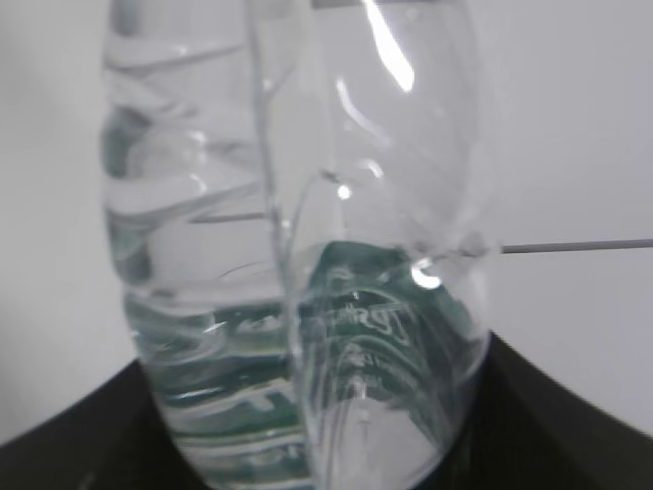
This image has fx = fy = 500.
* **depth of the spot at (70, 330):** 10.0 inches
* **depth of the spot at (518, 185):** 11.3 inches
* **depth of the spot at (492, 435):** 3.3 inches
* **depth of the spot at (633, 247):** 11.1 inches
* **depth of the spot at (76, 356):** 10.1 inches
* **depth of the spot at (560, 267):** 11.4 inches
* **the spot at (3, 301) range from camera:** 8.3 inches
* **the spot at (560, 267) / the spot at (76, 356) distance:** 10.5 inches
